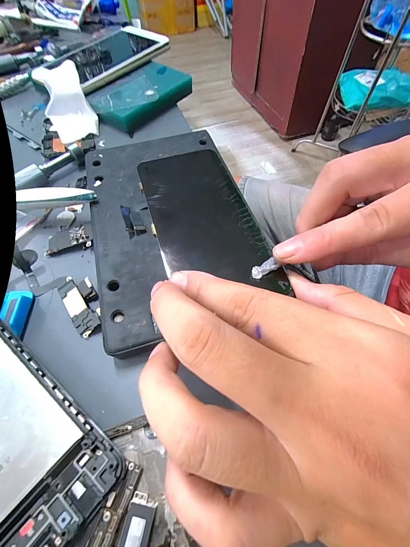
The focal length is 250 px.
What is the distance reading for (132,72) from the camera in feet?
0.930

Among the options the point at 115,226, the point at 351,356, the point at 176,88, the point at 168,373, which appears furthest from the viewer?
the point at 176,88

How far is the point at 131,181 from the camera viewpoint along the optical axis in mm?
195

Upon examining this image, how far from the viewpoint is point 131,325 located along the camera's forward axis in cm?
13.5

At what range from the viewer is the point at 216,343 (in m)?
0.084

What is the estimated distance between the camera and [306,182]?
4.059 ft

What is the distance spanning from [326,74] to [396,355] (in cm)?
156.5

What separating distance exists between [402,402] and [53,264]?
0.648 ft

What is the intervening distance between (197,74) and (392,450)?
2.488 metres

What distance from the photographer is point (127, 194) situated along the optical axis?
0.614ft

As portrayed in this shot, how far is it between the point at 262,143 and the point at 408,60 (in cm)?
68.2

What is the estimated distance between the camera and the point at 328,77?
120.3 cm

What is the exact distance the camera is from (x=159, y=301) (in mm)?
112

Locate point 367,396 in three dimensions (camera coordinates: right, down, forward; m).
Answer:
(0.046, 0.035, 0.071)

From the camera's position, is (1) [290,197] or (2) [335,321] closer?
(2) [335,321]

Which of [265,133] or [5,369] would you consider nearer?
[5,369]

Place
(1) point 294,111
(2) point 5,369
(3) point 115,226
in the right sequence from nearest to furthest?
(2) point 5,369 → (3) point 115,226 → (1) point 294,111

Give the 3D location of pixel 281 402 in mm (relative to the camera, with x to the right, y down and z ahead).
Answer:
(24, 39, 76)

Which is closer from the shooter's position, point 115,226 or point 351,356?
point 351,356

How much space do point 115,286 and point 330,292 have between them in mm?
120

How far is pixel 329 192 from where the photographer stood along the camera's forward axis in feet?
0.464

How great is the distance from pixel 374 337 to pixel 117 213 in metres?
0.164

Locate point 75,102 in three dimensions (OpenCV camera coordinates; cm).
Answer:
(-13.3, -17.5, 25.6)
